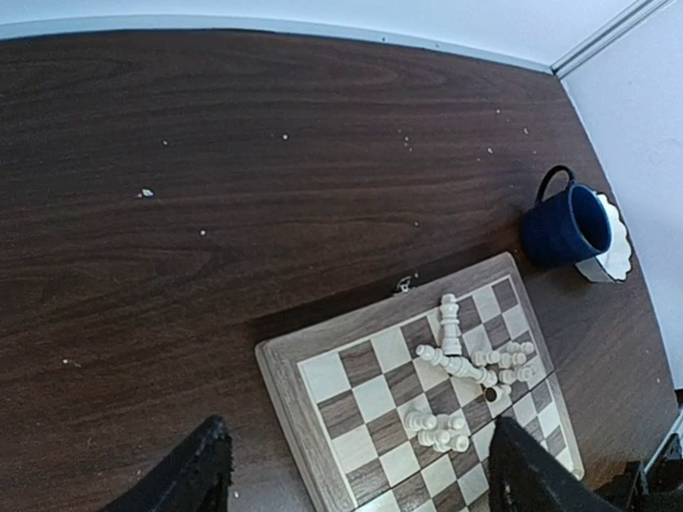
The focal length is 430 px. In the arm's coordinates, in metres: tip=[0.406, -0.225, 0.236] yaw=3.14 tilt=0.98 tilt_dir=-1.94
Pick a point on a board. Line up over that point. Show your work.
Board: pixel (344, 378)
Where the gripper would land: (213, 418)
Gap right in the image: about 0.091 m
Gap up in the image: about 0.036 m
Image right, in the arm's axes = (cos(yaw), sin(yaw)) = (cos(3.14), sin(3.14)) = (-1.000, 0.002)
Image up, in the arm's axes = (-sin(yaw), cos(yaw)) = (-0.002, -1.000)
Move = gap right * image right + gap up * image up = 0.091 * (-1.000, 0.002) + 0.036 * (-0.002, -1.000) = (-0.091, -0.036) m
Target = tip + move = (0.406, -0.225) + (-0.091, -0.036) = (0.315, -0.261) m
Length of the move = sqrt((-0.091)^2 + (-0.036)^2) = 0.098 m
Already lined up (within 0.02 m)? 0.098 >= 0.02, so no
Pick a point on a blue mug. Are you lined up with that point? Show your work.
Blue mug: pixel (567, 227)
Where the gripper would land: (213, 418)
Gap right in the image: about 0.338 m
Gap up in the image: about 0.196 m
Image right, in the arm's axes = (cos(yaw), sin(yaw)) = (cos(3.14), sin(3.14)) = (-1.000, 0.002)
Image up, in the arm's axes = (-sin(yaw), cos(yaw)) = (-0.002, -1.000)
Move = gap right * image right + gap up * image up = 0.338 * (-1.000, 0.002) + 0.196 * (-0.002, -1.000) = (-0.338, -0.195) m
Target = tip + move = (0.406, -0.225) + (-0.338, -0.195) = (0.068, -0.420) m
Length of the move = sqrt((-0.338)^2 + (-0.195)^2) = 0.390 m
Lined up (within 0.02 m)? 0.390 >= 0.02, so no
